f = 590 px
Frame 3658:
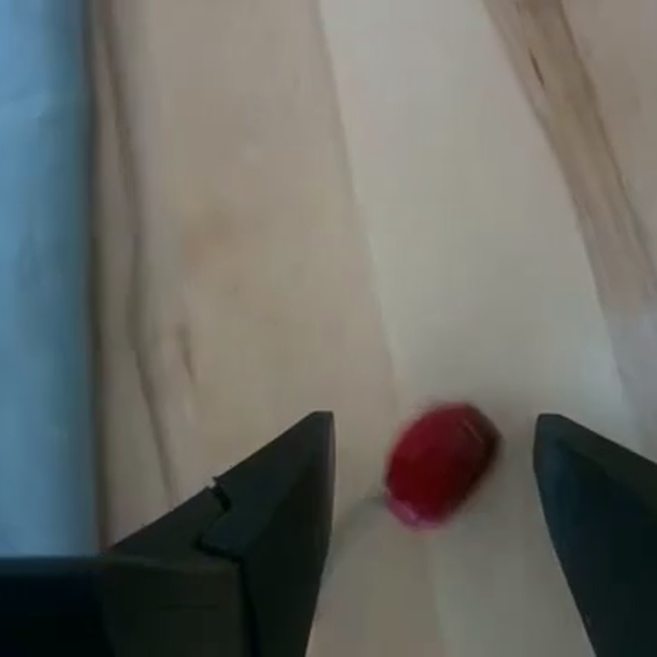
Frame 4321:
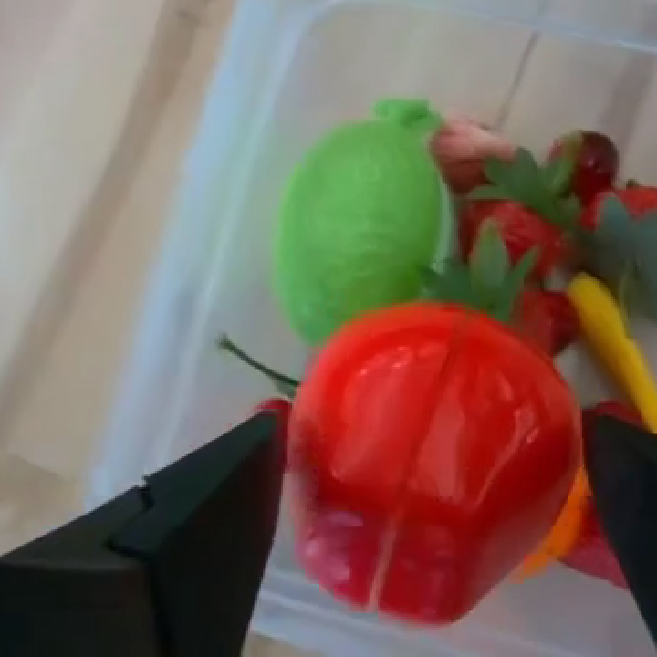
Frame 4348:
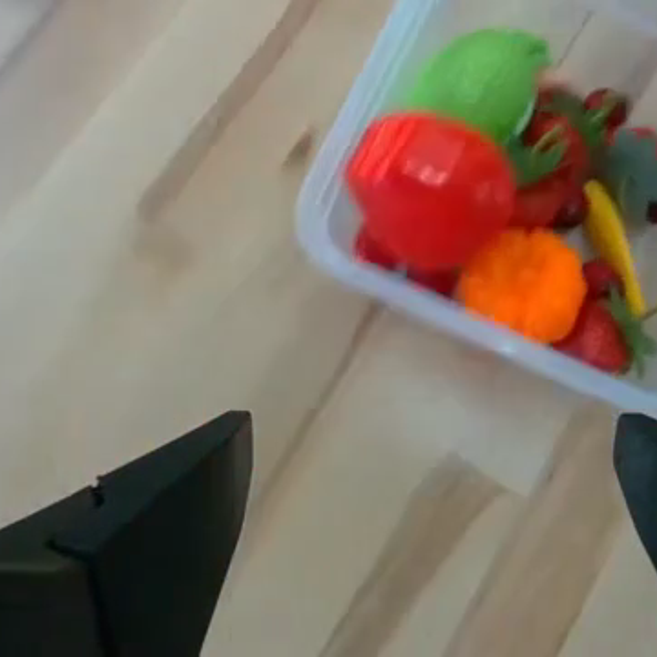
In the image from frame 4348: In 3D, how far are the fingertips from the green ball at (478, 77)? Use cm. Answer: 18.6 centimeters from the fingertips.
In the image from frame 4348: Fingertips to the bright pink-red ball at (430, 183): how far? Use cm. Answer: I estimate 12.5 centimeters.
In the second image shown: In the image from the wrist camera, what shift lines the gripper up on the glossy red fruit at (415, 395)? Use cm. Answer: Translate 0.5 centimeters to the left and 1.3 centimeters up.
